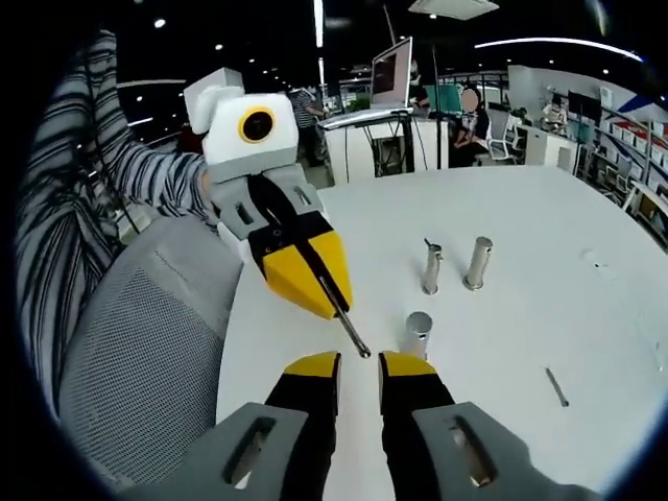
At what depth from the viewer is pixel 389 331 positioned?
0.215m

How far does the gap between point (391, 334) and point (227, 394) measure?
0.188 metres

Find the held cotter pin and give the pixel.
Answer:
(355, 336)

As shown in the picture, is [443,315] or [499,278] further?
[499,278]

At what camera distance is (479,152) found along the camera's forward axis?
1871mm

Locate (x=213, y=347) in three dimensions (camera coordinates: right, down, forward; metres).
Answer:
(-0.180, 0.123, 0.240)

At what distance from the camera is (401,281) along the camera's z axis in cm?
26.7

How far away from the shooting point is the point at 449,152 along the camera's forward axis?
198.5cm

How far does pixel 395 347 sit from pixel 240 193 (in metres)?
0.192

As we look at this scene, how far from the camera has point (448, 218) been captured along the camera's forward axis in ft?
1.184

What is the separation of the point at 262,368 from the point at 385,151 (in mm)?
2760

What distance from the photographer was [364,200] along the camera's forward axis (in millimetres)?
461

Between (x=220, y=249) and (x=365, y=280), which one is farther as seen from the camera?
(x=220, y=249)

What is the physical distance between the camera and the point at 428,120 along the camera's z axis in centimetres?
170.4

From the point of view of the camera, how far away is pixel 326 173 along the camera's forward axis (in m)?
3.216

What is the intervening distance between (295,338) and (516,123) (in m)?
3.953

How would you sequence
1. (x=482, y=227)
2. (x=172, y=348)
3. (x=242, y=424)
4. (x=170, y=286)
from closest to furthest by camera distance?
(x=242, y=424)
(x=172, y=348)
(x=170, y=286)
(x=482, y=227)

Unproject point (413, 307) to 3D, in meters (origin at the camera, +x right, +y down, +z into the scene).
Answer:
(0.073, 0.057, 0.233)
